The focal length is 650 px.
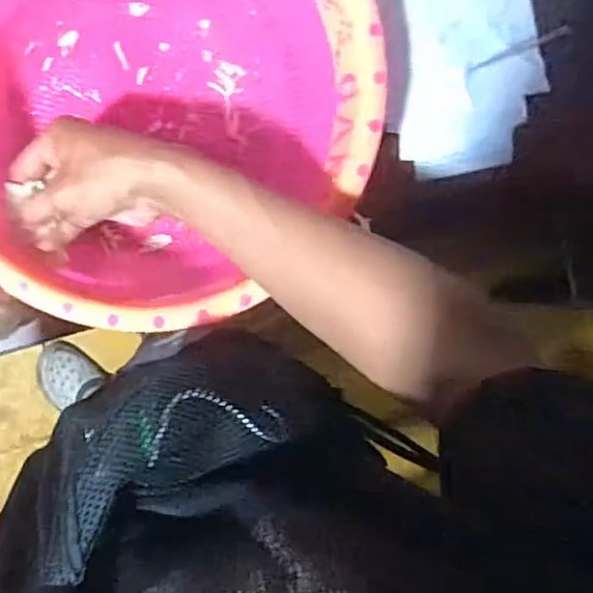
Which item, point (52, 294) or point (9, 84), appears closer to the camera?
point (52, 294)

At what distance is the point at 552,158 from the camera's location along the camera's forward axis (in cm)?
138.7

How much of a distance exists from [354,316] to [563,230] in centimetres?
111.4

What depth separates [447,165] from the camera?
0.65 meters

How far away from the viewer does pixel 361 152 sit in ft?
1.54

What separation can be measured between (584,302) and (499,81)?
0.87m

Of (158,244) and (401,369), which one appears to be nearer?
(401,369)

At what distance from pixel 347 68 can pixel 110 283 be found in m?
0.23

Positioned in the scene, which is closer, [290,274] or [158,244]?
[290,274]

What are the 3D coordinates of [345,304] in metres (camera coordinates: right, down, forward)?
(0.027, 0.006, 0.401)

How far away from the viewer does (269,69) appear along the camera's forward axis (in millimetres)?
581

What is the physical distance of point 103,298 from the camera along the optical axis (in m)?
0.49

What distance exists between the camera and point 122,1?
549 mm

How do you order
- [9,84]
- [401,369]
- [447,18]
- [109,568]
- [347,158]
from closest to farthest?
[109,568] → [401,369] → [347,158] → [9,84] → [447,18]

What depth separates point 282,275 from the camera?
41.7 cm

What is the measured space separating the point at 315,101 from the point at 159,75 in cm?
13.9

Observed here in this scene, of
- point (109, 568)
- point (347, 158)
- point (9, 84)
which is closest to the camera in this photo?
point (109, 568)

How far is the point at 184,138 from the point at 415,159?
215 mm

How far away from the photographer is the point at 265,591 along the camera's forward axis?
243 mm

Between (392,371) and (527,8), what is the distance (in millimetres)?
434

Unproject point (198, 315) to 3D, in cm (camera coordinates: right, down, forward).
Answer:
(-6.8, 1.4, 44.1)

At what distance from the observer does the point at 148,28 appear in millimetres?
563

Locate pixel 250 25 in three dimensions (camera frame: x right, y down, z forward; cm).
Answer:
(-4.2, -22.4, 56.7)
